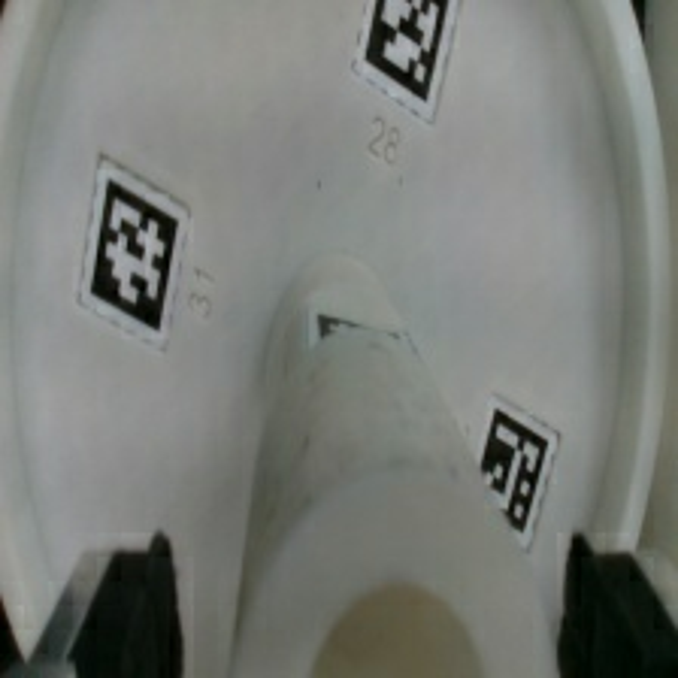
1. What's the camera depth reading for the spot at (77, 649), in centimeters? Just the number.
6.7
2. What's the z-distance of the spot at (537, 158) from the camera, in centimeters? Just the number.
15.3
3. Distance of the spot at (68, 343) relative to the spot at (77, 649), in centimeters? Just the number.
9.4
4. I'd like to know the distance between the spot at (25, 367) and the spot at (16, 313). Measure in centimeters. Just the number.
1.0
5. The spot at (537, 158) to the spot at (37, 113), how far, in centimeters? Just the number.
14.9
6. How far away does the spot at (16, 313) sit from the point where this was shot, in centimeters? Just the number.
14.1
7. Tell me the distance from the viewpoint to the spot at (37, 113). Measure in centimeters. Just the number.
13.5
8. What depth would a depth sensor at the camera report for the spot at (68, 343), in centimeters? Just the number.
14.5
